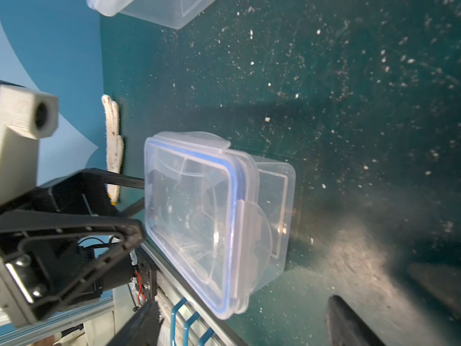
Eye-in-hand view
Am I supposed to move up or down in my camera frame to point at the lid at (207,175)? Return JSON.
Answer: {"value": "up"}
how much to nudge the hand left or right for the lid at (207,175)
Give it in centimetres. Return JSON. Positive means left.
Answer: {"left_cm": 1.8}
